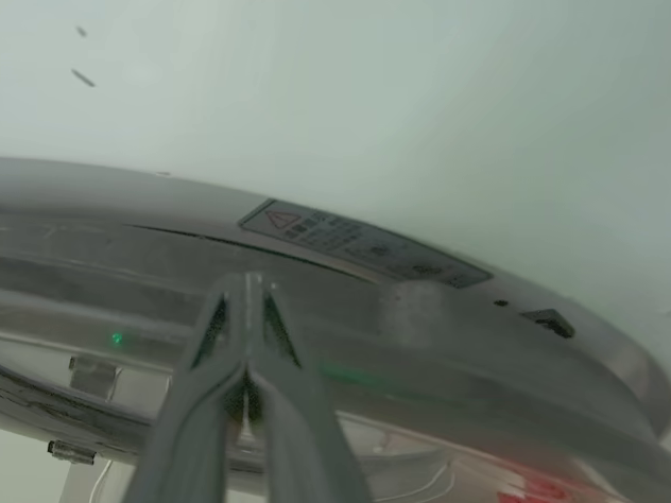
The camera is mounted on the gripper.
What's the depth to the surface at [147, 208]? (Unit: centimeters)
15.2
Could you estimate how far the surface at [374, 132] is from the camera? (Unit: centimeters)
12.1
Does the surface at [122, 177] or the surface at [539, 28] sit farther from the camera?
surface at [122, 177]
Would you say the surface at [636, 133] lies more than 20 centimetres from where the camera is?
no
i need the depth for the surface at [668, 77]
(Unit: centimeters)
10.6
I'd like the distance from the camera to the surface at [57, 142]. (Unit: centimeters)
12.9
